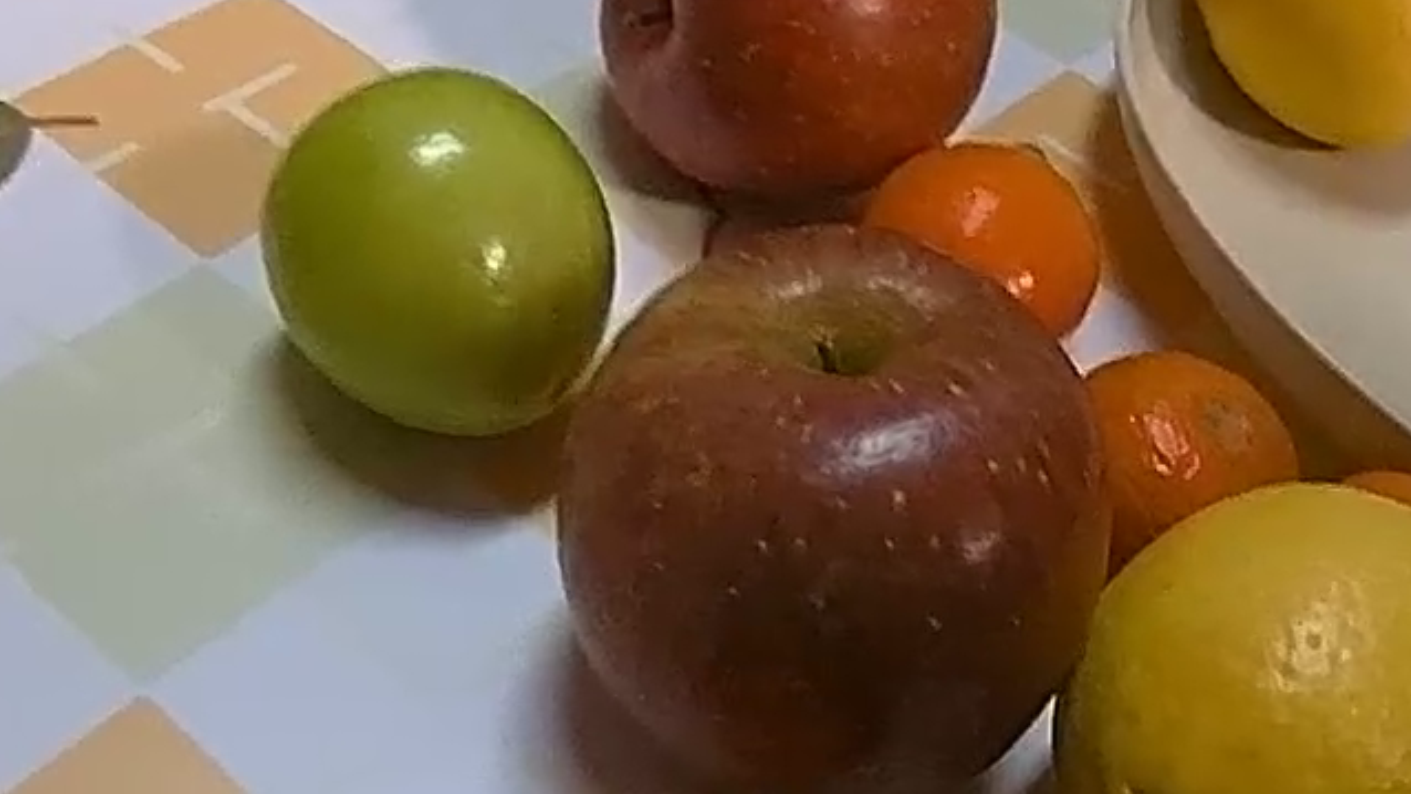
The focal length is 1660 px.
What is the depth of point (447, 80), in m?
0.212
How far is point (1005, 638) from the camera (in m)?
0.168
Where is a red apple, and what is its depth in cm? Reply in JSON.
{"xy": [834, 525], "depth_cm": 16.2}
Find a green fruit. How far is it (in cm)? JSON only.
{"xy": [443, 255], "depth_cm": 20.0}
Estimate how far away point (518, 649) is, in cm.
21.1
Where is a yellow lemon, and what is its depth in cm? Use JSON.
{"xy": [1290, 735], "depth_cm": 16.1}
